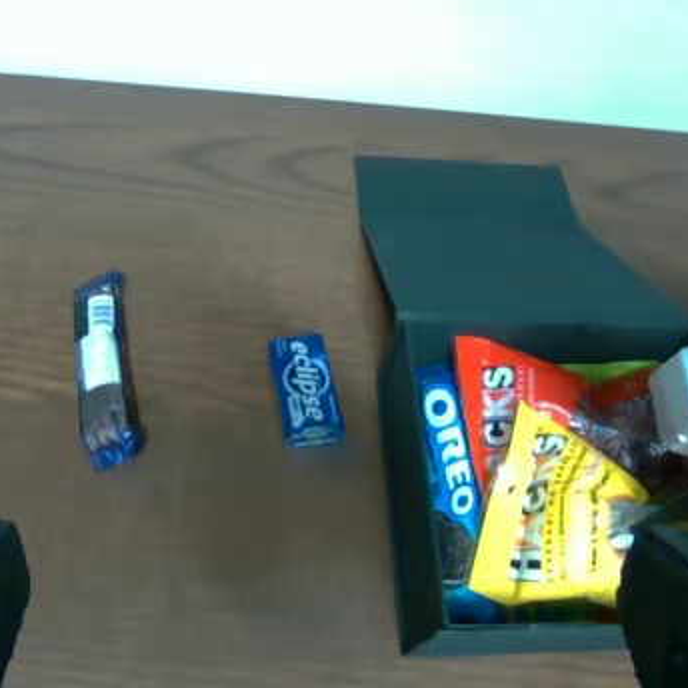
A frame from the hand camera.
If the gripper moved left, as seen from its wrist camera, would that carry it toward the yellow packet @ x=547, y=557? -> No
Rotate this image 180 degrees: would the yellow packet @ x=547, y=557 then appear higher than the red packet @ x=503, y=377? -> Yes
